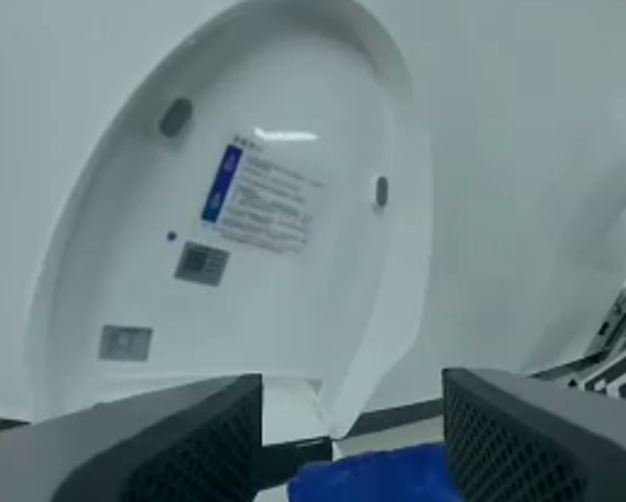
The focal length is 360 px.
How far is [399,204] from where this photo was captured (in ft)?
1.54

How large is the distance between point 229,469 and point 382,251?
41.4 centimetres

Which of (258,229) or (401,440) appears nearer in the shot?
(258,229)

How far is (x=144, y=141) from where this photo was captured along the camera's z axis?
31.2 centimetres

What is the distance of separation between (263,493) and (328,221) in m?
0.34

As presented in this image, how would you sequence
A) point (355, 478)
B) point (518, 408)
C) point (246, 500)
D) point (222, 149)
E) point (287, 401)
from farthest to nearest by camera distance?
point (287, 401)
point (222, 149)
point (355, 478)
point (246, 500)
point (518, 408)

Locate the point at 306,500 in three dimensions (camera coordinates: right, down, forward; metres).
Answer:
(-0.008, 0.179, 0.243)

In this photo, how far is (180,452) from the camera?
0.08 meters

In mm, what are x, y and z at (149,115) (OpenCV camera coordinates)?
(-148, -116, 302)

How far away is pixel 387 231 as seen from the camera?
1.596ft

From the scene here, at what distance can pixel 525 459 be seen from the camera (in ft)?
0.25

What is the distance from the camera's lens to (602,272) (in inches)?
61.36

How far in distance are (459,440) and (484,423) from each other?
1.7cm

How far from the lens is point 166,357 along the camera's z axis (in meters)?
0.40

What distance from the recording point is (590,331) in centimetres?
201.1

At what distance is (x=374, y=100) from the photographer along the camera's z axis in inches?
16.58

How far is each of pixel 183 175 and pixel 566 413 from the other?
34.7 centimetres

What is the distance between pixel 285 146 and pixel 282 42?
4.38 inches

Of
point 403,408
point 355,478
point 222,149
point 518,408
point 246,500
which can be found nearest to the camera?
point 518,408

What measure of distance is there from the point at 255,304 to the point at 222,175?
0.519ft

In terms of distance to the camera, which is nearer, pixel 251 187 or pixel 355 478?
pixel 355 478

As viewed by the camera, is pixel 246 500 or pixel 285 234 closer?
pixel 246 500

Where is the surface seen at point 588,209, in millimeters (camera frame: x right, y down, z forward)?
(989, -124, 1097)
